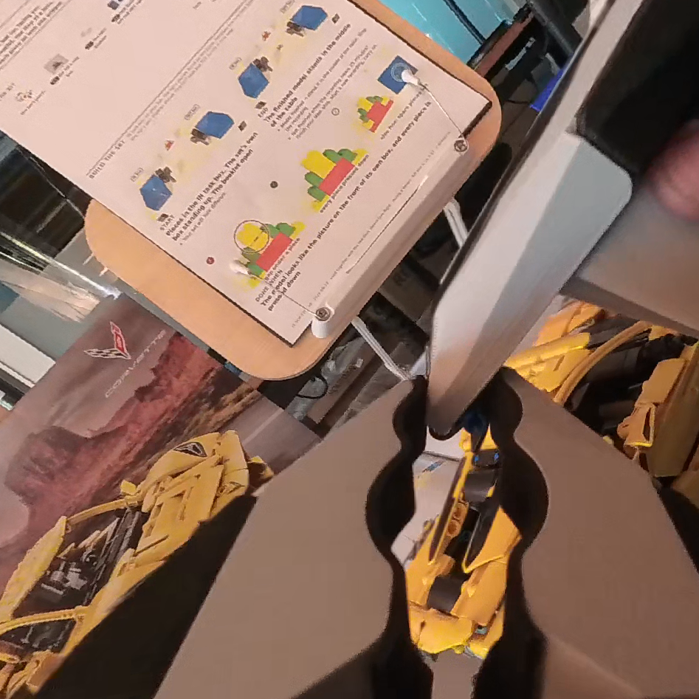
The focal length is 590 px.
1. Determine whether the spot at pixel (491, 222) is positioned at a distance of less than 2 inches from the camera.
no
2. Tell me how far into the scene the spot at pixel (157, 385) sits, measured from the camera. (in inches)
approximately 21.0 inches
3. what depth is the spot at pixel (24, 502) at
(in inches)
approximately 19.4 inches
4. Estimate the distance that separates the spot at pixel (429, 621) and the spot at pixel (24, 502). (in inches)
approximately 15.1 inches
5. I need to know which is nearer the camera, the spot at pixel (326, 53) or the spot at pixel (429, 621).
the spot at pixel (429, 621)
6. Guess how far the spot at pixel (452, 217) is from the lens. (in inches)
approximately 23.4 inches
